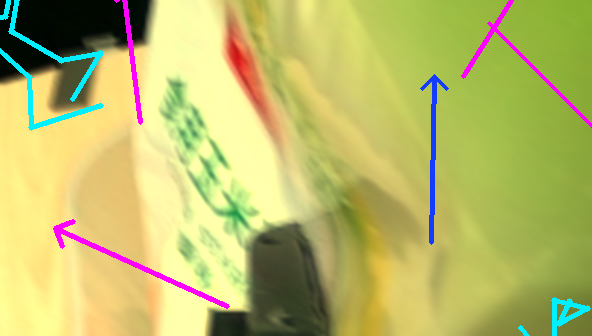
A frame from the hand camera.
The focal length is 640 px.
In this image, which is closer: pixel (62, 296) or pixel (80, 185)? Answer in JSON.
{"answer": "pixel (80, 185)"}
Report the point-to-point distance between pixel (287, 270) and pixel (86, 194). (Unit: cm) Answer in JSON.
{"answer_cm": 11.2}
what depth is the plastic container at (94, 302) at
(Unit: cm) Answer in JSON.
{"answer_cm": 16.8}
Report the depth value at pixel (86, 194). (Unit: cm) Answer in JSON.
{"answer_cm": 18.3}
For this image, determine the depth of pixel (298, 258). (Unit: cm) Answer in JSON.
{"answer_cm": 9.3}
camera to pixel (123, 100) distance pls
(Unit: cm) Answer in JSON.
{"answer_cm": 34.1}
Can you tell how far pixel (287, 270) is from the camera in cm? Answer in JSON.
{"answer_cm": 9.0}
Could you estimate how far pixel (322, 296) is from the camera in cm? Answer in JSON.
{"answer_cm": 8.7}
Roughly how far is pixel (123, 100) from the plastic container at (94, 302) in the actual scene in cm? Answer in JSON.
{"answer_cm": 19.2}
